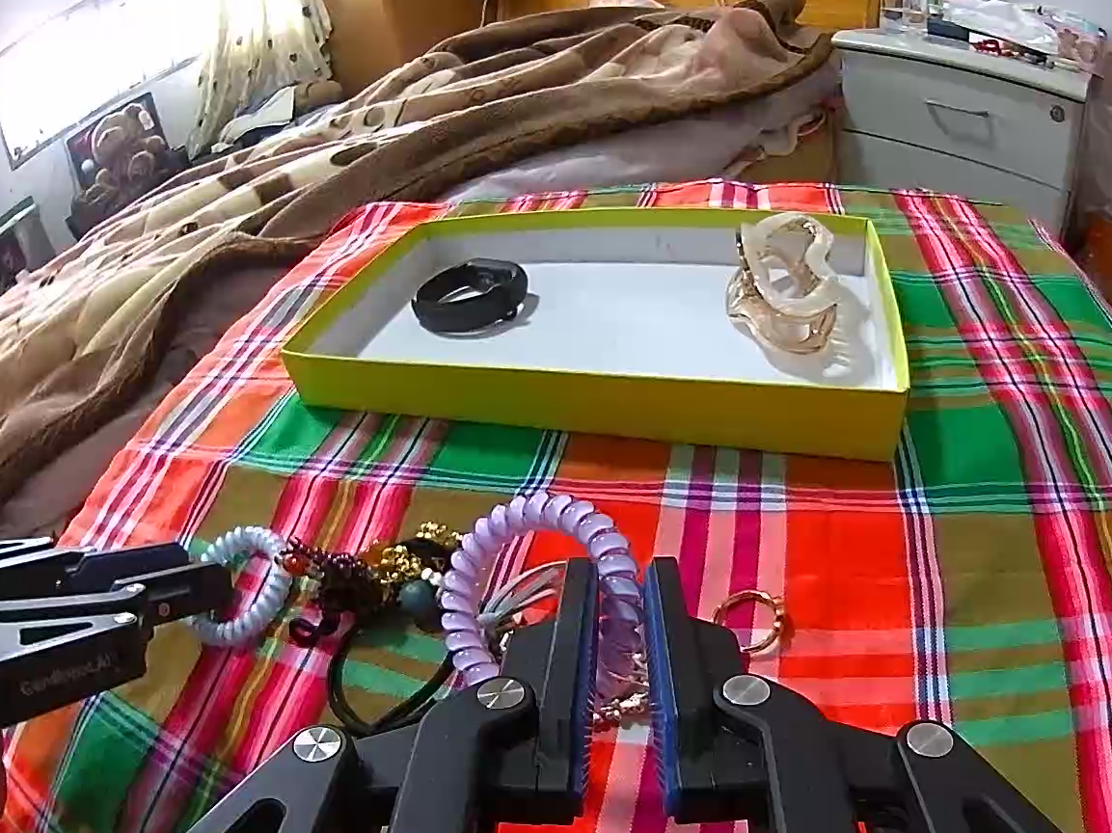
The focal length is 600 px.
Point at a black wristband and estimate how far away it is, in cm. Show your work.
Pixel: (499, 286)
Endpoints: (415, 315), (527, 276)
Apparent size = √((527 - 415)² + (315 - 276)²) = 119 px
True size ≈ 6.3 cm
Distance = focal length · true size / apparent size = 600 · 6.3 / 119 = 31.8 cm
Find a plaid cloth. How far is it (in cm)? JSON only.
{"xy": [1044, 578], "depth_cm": 15.5}
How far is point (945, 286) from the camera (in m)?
0.287
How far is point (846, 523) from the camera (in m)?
0.185
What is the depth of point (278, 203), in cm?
61.7
